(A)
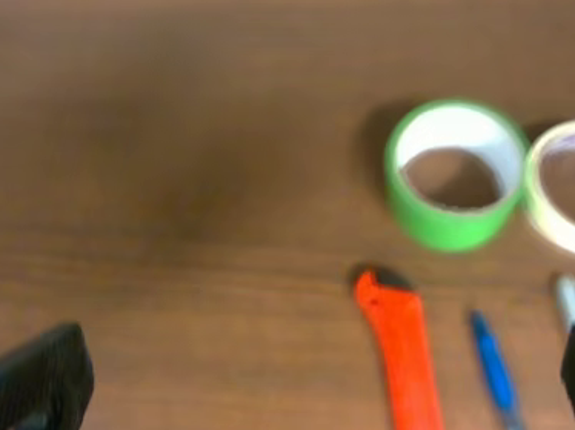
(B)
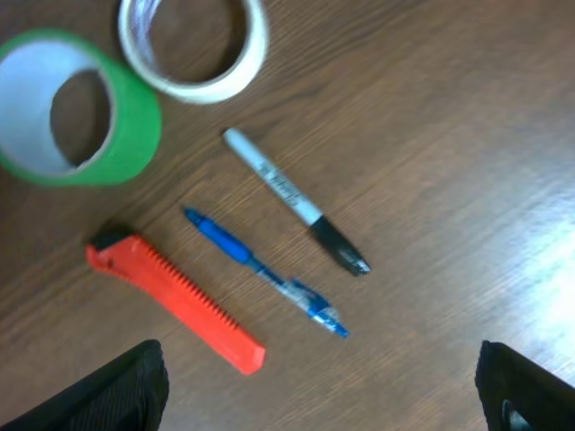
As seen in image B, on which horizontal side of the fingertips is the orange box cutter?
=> left
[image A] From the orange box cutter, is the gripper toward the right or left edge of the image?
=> left
